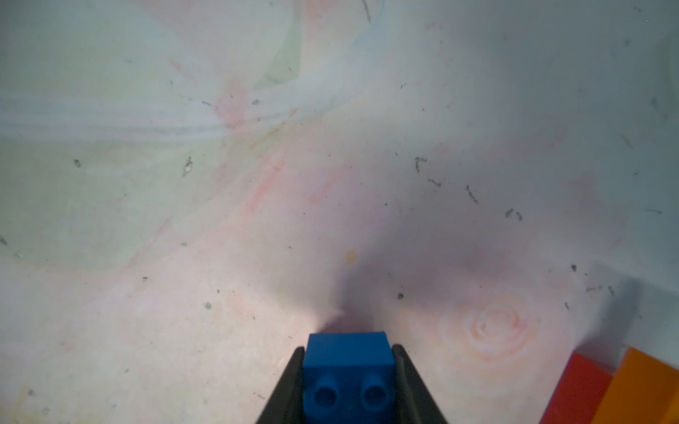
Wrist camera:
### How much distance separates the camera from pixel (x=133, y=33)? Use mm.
104

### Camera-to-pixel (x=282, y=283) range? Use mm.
118

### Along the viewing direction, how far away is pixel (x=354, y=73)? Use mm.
111

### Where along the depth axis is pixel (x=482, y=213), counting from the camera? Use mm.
122

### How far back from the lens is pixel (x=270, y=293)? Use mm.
118

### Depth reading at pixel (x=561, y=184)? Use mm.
123

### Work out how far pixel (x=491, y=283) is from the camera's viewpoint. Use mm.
126

